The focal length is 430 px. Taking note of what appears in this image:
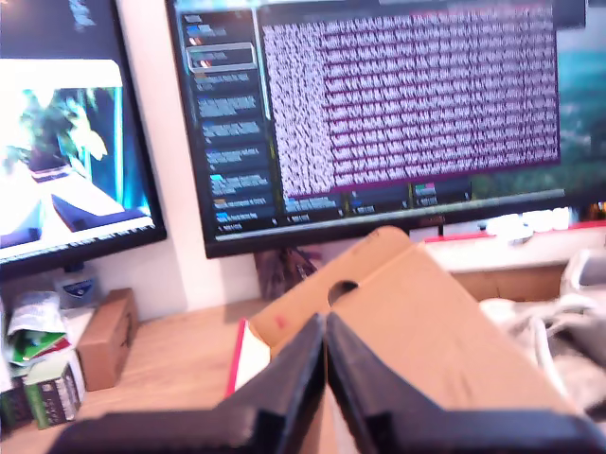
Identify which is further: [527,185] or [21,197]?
[527,185]

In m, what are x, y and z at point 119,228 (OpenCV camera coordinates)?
(-0.221, -0.009, 0.490)

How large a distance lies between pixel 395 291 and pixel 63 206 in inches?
13.73

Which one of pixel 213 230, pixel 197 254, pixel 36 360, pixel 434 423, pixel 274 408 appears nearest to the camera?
pixel 434 423

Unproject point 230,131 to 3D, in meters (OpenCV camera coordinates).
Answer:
(-0.091, -0.114, 0.467)

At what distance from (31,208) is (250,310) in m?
0.279

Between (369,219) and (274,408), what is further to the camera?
(369,219)

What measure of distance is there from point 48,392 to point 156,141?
0.980 feet

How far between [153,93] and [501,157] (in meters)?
0.428

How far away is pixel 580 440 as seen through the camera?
0.171 ft

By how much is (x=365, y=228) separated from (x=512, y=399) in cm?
30.8

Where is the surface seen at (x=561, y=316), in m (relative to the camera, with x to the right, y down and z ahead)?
(0.181, 0.059, 0.316)

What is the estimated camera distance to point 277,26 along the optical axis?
0.457 metres

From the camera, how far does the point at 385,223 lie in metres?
0.518

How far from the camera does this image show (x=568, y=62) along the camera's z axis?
52.3 centimetres

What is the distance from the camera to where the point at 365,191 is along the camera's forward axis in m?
0.507

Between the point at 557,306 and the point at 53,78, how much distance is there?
0.496 meters

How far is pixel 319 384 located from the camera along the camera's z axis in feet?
0.361

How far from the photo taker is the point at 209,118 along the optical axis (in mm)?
461

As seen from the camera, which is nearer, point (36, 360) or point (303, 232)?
point (36, 360)

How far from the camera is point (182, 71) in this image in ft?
1.474

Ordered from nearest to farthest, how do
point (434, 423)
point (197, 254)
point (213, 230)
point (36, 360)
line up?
point (434, 423), point (36, 360), point (213, 230), point (197, 254)

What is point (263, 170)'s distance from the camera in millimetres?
482
